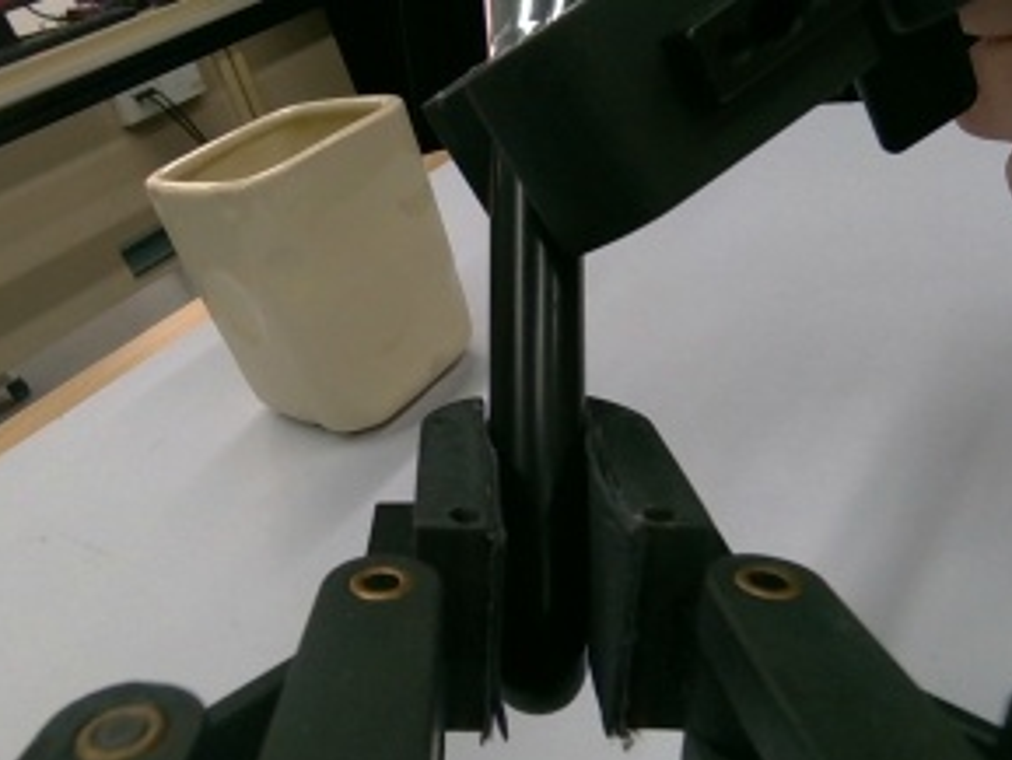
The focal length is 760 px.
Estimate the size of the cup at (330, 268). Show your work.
Real size ≈ 13.4 cm
Edge pixels: (262, 121), (398, 413)
Apparent size = √((398 - 262)² + (413 - 121)²) = 322 px
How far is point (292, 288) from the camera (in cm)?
25.9
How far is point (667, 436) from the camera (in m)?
0.25
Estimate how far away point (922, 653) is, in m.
0.17
